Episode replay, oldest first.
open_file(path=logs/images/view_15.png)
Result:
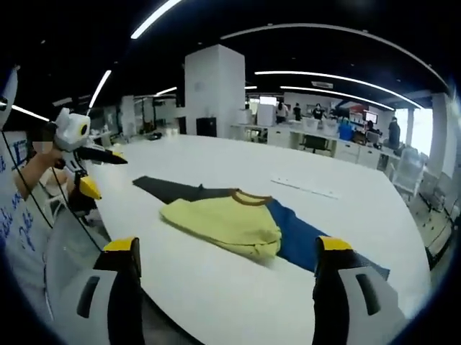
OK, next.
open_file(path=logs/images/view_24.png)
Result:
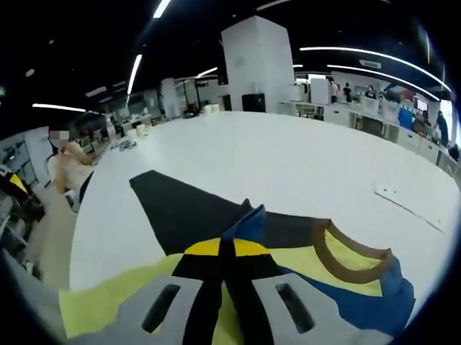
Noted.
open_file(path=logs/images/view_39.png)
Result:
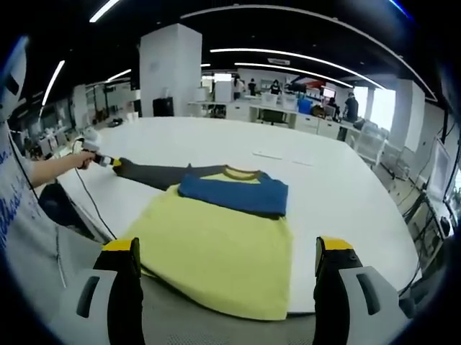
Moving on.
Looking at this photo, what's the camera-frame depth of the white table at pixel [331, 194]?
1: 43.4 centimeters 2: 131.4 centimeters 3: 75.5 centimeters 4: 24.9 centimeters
1
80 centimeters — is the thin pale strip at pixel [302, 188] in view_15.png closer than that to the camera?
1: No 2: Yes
2
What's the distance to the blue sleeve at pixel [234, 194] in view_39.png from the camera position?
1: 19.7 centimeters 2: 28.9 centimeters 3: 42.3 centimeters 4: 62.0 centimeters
3
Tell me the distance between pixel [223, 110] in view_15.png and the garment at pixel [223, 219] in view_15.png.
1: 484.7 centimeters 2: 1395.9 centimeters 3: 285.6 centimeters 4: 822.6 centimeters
3
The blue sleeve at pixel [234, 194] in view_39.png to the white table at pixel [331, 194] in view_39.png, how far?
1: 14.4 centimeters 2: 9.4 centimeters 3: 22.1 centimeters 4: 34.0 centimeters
4
